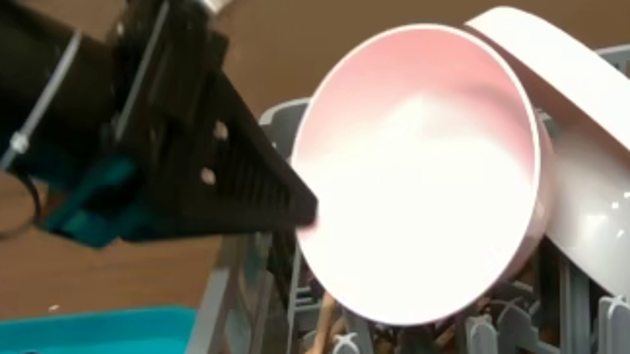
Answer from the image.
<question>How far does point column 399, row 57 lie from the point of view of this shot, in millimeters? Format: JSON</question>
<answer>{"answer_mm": 267}</answer>
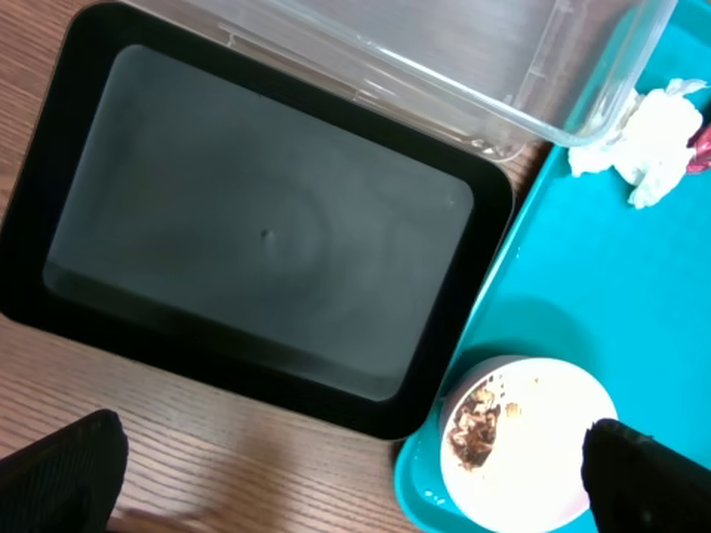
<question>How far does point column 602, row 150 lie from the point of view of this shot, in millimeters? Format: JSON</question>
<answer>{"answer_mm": 318}</answer>
